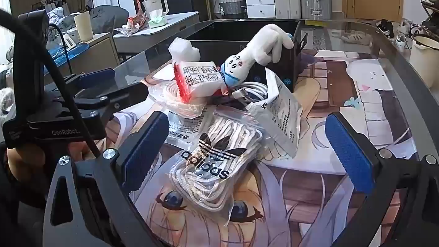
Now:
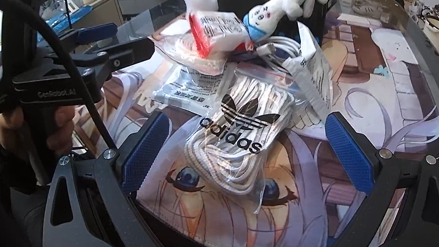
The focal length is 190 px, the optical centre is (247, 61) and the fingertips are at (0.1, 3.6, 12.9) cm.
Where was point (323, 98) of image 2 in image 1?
[286, 133]
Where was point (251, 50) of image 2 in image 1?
[227, 95]
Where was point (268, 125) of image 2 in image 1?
[236, 157]
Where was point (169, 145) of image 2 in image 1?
[159, 173]
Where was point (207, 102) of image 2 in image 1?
[190, 139]
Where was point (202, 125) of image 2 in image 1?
[183, 156]
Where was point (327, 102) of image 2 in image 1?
[291, 137]
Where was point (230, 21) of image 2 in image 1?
[209, 70]
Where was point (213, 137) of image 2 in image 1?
[192, 166]
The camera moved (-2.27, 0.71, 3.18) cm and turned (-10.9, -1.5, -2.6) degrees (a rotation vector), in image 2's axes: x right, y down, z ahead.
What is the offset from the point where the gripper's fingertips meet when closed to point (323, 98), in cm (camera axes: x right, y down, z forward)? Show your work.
Match in image 1: (286, 133)
Lens distortion: too large to triangulate
Depth ≈ 14.2 cm
Right of the camera ≈ 6.1 cm
Down from the camera ≈ 3.0 cm
From the fingertips = (right, down, depth) - fingertips = (6.1, 3.0, 14.2) - (0.1, 3.6, 12.9) = (6.0, -0.6, 1.3) cm
If I closed now, would that point be between the fingertips? no
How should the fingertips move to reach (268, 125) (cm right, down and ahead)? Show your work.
Match in image 1: (236, 157)
Lens distortion: too large to triangulate
Depth ≈ 12.3 cm
Right of the camera ≈ 1.4 cm
Down from the camera ≈ 4.3 cm
From the fingertips = (right, down, depth) - fingertips = (1.4, 4.3, 12.3) - (0.1, 3.6, 12.9) = (1.3, 0.7, -0.6) cm
If I closed now, would that point be between the fingertips? yes
